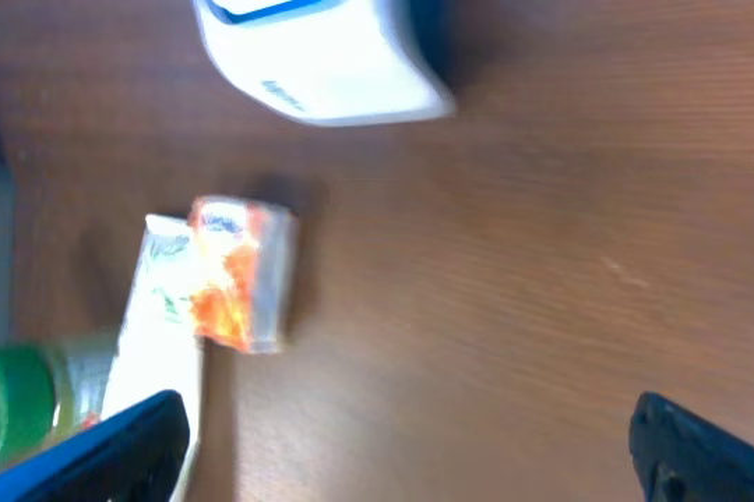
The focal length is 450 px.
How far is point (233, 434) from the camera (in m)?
0.280
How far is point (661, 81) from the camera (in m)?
0.157
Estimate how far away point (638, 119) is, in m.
0.161
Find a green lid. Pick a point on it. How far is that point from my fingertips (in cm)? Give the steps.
Where the fingertips would meet: pixel (405, 415), depth ≈ 9.5 cm
Green lid: pixel (9, 384), depth ≈ 25.5 cm
Ahead = object depth - fingertip depth = 25.5 - 9.5 = 16.0 cm
Right of the fingertips ≈ -22.5 cm
Down from the fingertips ≈ 4.2 cm
Total distance = sqrt(ahead^2 + right^2 + down^2) = sqrt(16.0^2 + (-22.5)^2 + 4.2^2) = 27.9 cm
